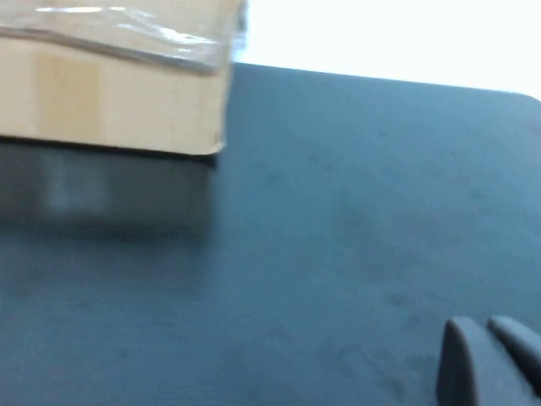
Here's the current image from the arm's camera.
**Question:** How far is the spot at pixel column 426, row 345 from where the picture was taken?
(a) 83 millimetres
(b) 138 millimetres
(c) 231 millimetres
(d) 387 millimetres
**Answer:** (d)

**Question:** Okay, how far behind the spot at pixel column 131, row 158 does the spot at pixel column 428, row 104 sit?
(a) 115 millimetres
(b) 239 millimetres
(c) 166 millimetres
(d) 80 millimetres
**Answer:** (c)

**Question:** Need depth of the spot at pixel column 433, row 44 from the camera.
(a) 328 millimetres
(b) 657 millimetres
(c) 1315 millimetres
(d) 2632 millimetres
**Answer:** (b)

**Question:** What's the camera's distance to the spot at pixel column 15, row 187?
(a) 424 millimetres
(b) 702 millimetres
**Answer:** (a)

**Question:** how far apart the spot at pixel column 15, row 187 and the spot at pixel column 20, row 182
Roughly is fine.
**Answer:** 6 millimetres

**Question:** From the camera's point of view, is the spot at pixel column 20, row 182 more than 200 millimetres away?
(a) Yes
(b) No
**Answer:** (a)

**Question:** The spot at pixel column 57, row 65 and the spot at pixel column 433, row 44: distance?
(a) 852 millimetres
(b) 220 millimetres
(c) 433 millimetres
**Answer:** (c)

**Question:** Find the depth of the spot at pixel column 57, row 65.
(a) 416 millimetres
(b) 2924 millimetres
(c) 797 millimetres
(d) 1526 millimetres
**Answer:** (a)

